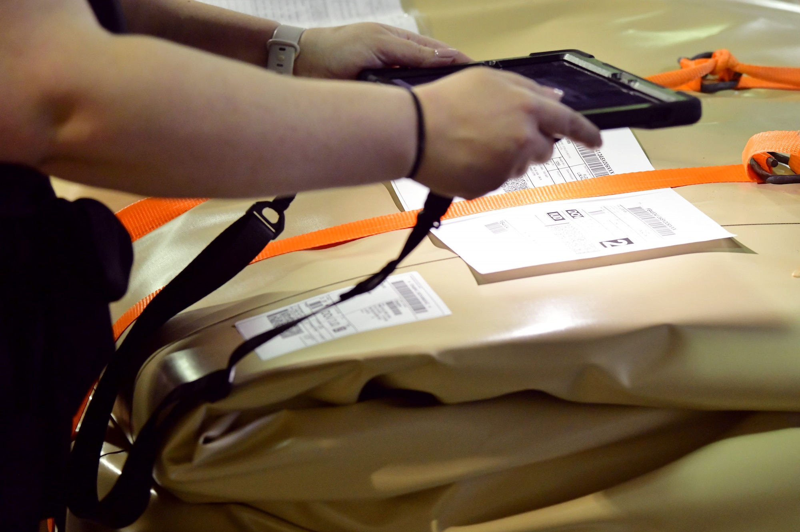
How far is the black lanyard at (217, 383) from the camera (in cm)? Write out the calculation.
Endpoints: (94, 520), (434, 192)
Actual size ≈ 37.0 cm
Apparent size = √((434 − 94)² + (520 − 192)²) = 472 px
Focal length ≈ 1760 px
Depth = focal length × actual size / apparent size = 1760 × 37.0 / 472 = 138.0 cm
